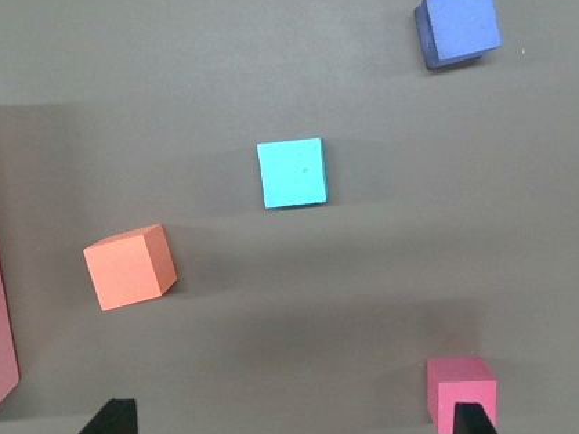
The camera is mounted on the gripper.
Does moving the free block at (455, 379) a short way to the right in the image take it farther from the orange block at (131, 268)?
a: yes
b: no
a
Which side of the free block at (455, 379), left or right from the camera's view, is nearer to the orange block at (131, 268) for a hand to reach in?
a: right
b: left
b
